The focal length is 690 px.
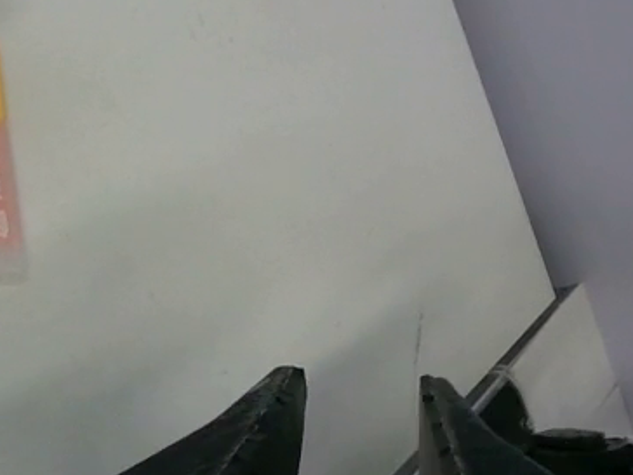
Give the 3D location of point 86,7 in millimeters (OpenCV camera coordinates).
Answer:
(-122, -121, 390)

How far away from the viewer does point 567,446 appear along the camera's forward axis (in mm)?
442

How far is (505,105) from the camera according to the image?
707mm

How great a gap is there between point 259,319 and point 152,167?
10.9 cm

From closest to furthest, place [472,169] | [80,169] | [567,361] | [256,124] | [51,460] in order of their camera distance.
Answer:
[51,460], [80,169], [256,124], [472,169], [567,361]

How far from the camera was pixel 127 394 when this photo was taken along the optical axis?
35.9 centimetres

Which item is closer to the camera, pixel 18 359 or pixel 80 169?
pixel 18 359

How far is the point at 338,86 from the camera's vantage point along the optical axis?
519mm

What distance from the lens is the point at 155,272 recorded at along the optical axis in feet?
1.262

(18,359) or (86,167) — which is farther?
(86,167)

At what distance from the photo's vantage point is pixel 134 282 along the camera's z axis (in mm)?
375

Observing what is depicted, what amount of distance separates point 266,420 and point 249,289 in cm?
31.8

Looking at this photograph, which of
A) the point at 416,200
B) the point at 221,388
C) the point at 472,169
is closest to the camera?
the point at 221,388

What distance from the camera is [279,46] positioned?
486 mm

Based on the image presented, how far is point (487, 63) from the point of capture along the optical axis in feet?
2.308

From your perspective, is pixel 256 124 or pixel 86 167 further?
pixel 256 124

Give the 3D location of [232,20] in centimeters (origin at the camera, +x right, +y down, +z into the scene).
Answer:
(-5.3, -13.8, 46.1)

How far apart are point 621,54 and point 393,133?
0.789ft

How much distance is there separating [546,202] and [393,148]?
0.249 m

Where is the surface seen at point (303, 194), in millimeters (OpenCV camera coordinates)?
(-8, -29, 474)

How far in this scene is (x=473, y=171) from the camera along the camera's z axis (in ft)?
2.060

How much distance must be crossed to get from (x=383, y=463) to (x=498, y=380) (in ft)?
0.530

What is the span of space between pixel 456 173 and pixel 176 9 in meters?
0.281
